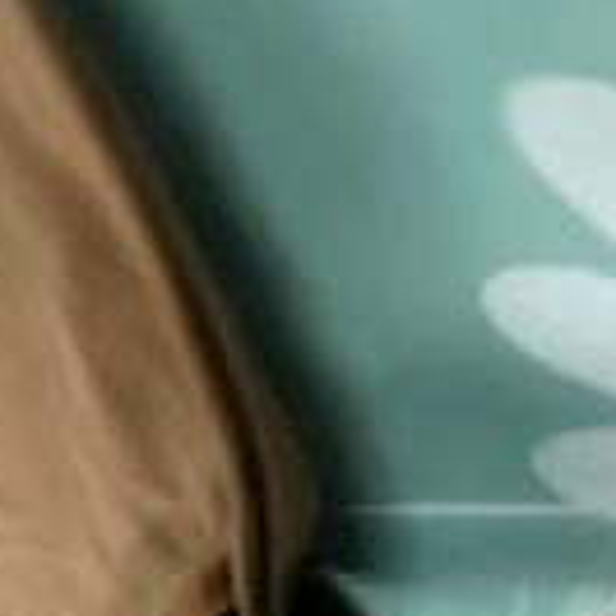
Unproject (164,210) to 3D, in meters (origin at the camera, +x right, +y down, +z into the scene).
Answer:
(-0.019, -0.012, 0.138)

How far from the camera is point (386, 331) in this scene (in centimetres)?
13.8

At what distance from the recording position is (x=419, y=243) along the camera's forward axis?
0.416ft

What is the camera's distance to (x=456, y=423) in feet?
0.466

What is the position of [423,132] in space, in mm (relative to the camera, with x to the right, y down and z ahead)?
(12, -19, 117)

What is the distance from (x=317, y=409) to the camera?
15.4 cm

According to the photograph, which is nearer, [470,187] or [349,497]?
[470,187]

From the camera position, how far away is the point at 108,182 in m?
0.135

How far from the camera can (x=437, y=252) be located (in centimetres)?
12.6

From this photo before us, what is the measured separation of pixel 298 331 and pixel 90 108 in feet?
0.131

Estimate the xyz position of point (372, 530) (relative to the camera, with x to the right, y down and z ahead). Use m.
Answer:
(0.010, 0.035, 0.165)

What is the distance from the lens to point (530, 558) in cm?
15.0

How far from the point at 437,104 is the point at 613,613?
0.258 feet

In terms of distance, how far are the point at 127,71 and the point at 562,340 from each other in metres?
0.062

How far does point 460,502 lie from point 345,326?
32 millimetres

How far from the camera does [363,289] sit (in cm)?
13.6

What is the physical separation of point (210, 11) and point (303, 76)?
1.3cm

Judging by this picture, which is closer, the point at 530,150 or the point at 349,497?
the point at 530,150

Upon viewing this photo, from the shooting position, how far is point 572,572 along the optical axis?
14.7 centimetres
